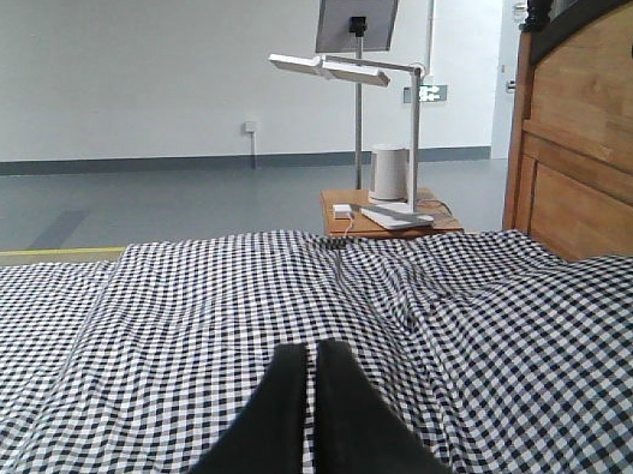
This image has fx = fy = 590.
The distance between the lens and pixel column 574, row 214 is 127.2 cm.
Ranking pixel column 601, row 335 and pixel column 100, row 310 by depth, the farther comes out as pixel column 100, row 310.
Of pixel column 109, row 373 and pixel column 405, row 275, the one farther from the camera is pixel column 405, row 275.
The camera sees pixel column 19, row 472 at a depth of 68.7 cm.
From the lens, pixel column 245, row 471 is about 7.2 cm away.
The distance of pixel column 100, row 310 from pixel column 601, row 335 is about 85.1 cm.
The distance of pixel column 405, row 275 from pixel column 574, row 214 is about 38.1 cm.
